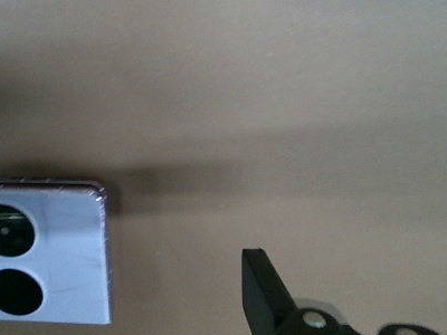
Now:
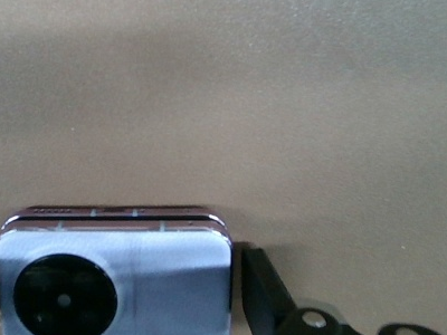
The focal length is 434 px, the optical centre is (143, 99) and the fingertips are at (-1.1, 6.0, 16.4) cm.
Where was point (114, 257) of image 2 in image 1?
[32, 207]
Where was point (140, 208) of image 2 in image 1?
[52, 177]
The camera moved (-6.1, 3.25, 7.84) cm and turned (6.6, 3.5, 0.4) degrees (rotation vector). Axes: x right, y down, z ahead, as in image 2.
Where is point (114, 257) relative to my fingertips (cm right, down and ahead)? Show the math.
Match in image 1: (32, 207)
Lens distortion: small
Without the rotation = (32, 207) rotated by (-6.6, -3.5, -0.4) degrees = (0, 265)
Parallax in x = 0 − 114 = -114 px
Pixels from centre = 0 − 143 = -143 px
Depth = (focal length × move right − pixels from centre × move ahead) ÷ parallax = (434 × (-6.1) − (-143) × 7.84) ÷ (-114) = (-2647.4 − (-1121.12)) ÷ (-114) = -1526.28 ÷ (-114) = 13.4 cm
Right of the camera = (x − centre x) × depth ÷ focal length = (114 − 143) × 13.4 ÷ 434 = -0.9 cm
Down from the camera = (y − centre y) × depth ÷ focal length = (257 − 99) × 13.4 ÷ 434 = 4.9 cm
From the fingertips = (right, down, depth) − fingertips = (-0.9, 4.9, 13.4) − (-1.1, 6.0, 16.4) = (0.2, -1.1, -3.0) cm
Between the fingers? maybe
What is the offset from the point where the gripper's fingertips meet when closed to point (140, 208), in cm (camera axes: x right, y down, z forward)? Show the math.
Match in image 1: (52, 177)
Lens distortion: small
Without the rotation = (52, 177) rotated by (-6.6, -3.5, -0.4) degrees = (22, 232)
Parallax in x = 22 − 140 = -118 px
Pixels from centre = 22 − 143 = -121 px
Depth = (focal length × move right − pixels from centre × move ahead) ÷ parallax = (434 × (-6.1) − (-121) × 7.84) ÷ (-118) = (-2647.4 − (-948.64)) ÷ (-118) = -1698.76 ÷ (-118) = 14.4 cm
Right of the camera = (x − centre x) × depth ÷ focal length = (140 − 143) × 14.4 ÷ 434 = -0.1 cm
Down from the camera = (y − centre y) × depth ÷ focal length = (208 − 99) × 14.4 ÷ 434 = 3.6 cm
From the fingertips = (right, down, depth) − fingertips = (-0.1, 3.6, 14.4) − (-1.1, 6.0, 16.4) = (1.0, -2.4, -2.0) cm
Between the fingers? no
